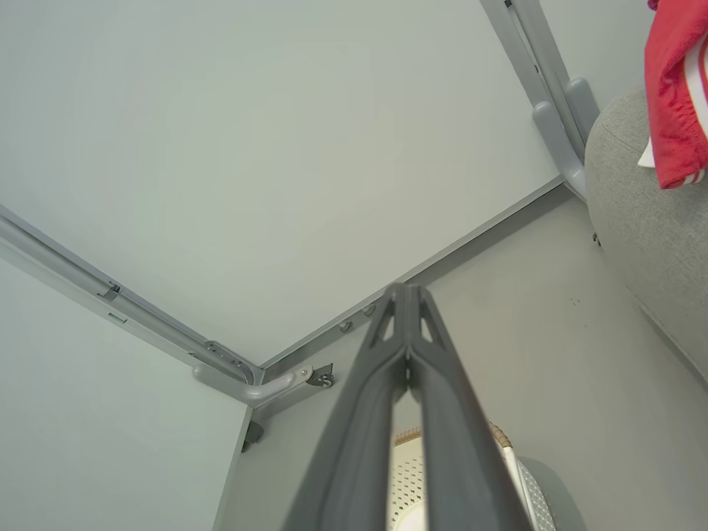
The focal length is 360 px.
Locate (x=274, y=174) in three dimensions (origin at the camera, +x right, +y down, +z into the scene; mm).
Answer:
(-154, -180, 733)

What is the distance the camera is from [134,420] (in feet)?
2.438

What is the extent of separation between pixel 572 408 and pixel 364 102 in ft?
1.960

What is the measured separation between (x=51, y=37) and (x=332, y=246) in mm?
587

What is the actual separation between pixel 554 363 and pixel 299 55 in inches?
25.70

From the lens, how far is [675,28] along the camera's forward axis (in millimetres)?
195

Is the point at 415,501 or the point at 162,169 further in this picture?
the point at 162,169

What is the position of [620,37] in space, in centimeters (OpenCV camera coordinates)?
(45.2, -38.9, 55.3)

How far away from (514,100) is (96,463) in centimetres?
98.1

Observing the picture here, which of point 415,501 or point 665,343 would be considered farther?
point 415,501

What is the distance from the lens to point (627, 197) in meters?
0.289

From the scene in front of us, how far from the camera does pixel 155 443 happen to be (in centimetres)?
74.9

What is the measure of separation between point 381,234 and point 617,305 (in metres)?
0.467

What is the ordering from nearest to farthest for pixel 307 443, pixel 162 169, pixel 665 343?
pixel 665 343 → pixel 162 169 → pixel 307 443

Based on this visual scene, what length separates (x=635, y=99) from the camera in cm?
29.9

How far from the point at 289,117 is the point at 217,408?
2.212 ft

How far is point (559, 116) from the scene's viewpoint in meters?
0.625

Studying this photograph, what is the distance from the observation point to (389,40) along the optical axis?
1.926ft

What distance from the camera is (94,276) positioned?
88.1 centimetres

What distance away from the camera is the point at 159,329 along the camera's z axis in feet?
3.012

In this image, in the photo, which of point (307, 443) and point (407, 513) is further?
point (307, 443)

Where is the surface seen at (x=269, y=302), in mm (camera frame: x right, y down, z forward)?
(-207, 93, 930)

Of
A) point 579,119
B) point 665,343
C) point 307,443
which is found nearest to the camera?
point 665,343
